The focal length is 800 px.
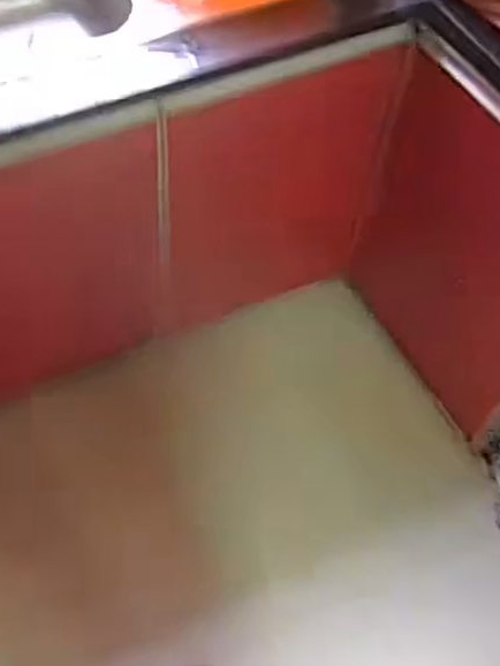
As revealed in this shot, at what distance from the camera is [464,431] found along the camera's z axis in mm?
1462

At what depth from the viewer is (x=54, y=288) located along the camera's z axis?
4.232 feet

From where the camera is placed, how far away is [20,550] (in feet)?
4.417

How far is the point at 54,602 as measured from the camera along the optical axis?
4.432 feet

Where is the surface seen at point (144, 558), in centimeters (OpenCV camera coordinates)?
(-17.6, 34.6, 137.7)

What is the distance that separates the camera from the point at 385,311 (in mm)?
1528

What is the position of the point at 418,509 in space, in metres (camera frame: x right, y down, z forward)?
(0.291, 0.296, 1.569)

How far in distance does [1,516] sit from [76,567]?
144 millimetres

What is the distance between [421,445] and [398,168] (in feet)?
1.636

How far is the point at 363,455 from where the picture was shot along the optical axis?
158.7 centimetres

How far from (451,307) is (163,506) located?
581 millimetres

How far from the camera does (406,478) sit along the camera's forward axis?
1577mm

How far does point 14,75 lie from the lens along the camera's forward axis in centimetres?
115.1

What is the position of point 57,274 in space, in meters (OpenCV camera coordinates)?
(-0.314, -0.095, 1.280)

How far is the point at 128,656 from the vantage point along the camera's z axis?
53.41 inches
